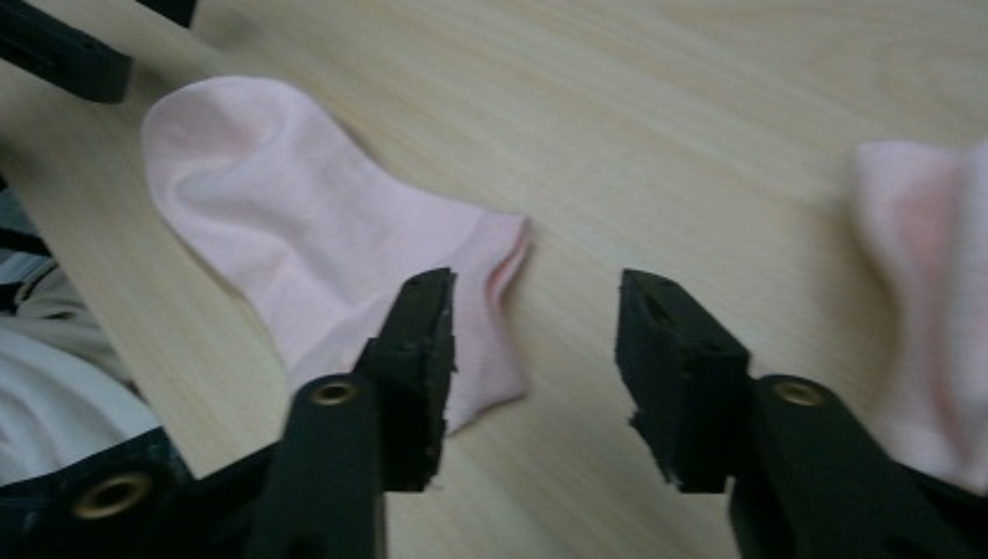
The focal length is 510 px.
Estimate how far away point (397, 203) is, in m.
0.19
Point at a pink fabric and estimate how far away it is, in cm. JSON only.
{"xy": [306, 227], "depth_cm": 18.3}
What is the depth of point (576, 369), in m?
0.15
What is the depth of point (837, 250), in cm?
14.9
